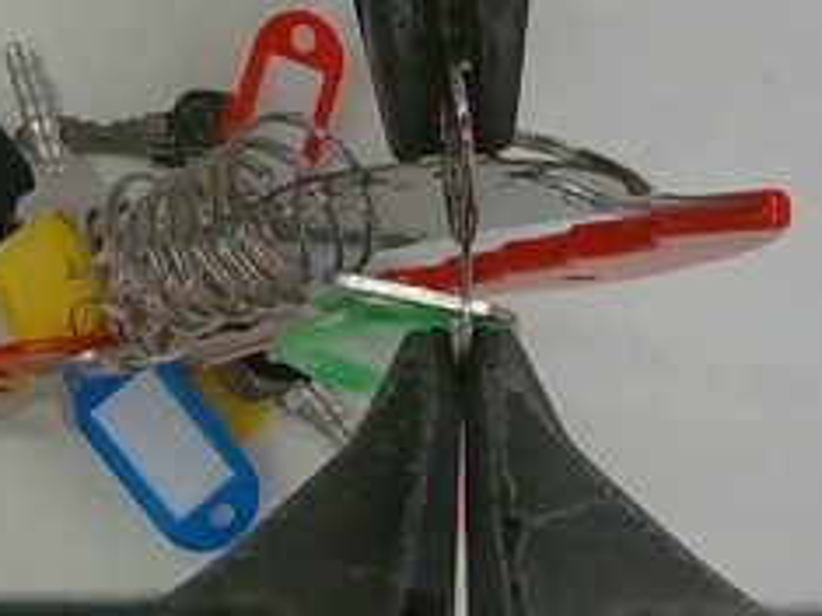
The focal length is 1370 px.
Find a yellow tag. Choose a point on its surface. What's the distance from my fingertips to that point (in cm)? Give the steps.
Where the fingertips would meet: pixel (465, 355), depth: about 14.9 cm
Yellow tag: pixel (36, 267), depth: about 24.1 cm
Ahead = object depth - fingertip depth = 24.1 - 14.9 = 9.2 cm
Right of the fingertips: about -7.7 cm
Down from the fingertips: about -0.5 cm
Straight-line distance = sqrt(ahead^2 + right^2 + down^2) = sqrt(9.2^2 + (-7.7)^2 + (-0.5)^2) = 12.0 cm
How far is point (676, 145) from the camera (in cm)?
35.0
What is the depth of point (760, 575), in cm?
33.1
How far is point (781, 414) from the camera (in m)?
0.34
